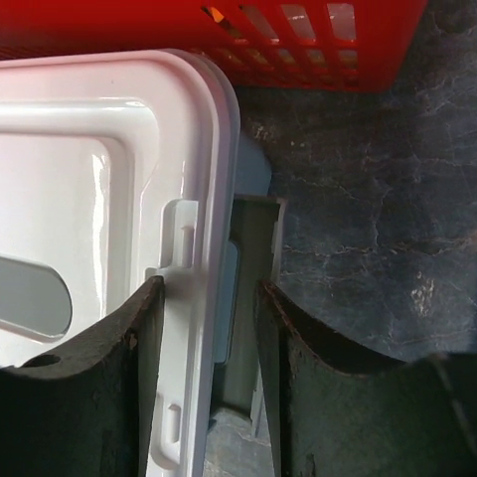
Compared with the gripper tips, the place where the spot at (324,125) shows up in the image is higher.
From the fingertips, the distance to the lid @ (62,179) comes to 78 mm.
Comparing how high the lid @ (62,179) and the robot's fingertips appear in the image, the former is higher.
